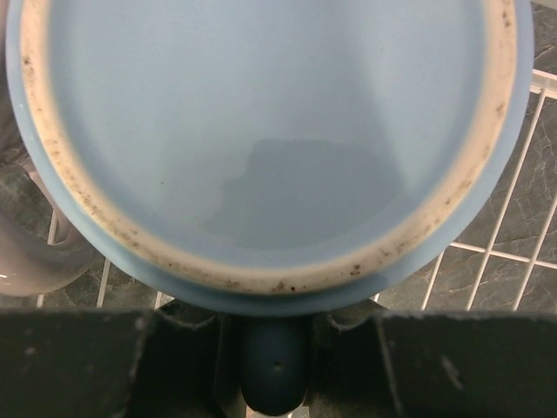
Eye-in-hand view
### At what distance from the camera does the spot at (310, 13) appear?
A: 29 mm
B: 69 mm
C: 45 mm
B

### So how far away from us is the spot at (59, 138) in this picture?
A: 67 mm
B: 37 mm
A

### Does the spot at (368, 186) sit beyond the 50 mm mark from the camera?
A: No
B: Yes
B

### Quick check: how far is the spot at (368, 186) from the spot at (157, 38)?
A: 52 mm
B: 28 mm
A

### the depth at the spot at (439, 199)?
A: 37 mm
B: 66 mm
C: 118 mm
B

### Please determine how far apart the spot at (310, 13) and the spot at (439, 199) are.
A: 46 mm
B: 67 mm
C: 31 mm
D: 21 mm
A

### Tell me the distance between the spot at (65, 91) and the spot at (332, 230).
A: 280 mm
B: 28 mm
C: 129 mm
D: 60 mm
D

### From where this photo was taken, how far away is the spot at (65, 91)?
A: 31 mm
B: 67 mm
B

